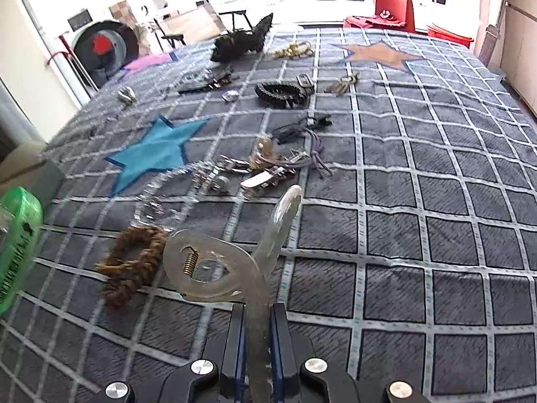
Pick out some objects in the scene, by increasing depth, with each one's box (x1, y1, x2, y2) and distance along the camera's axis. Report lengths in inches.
1. brown braided hair tie: [94, 226, 167, 308], 6.6 in
2. black hair clip: [306, 114, 333, 129], 9.0 in
3. gold hair clip: [270, 41, 314, 59], 13.5 in

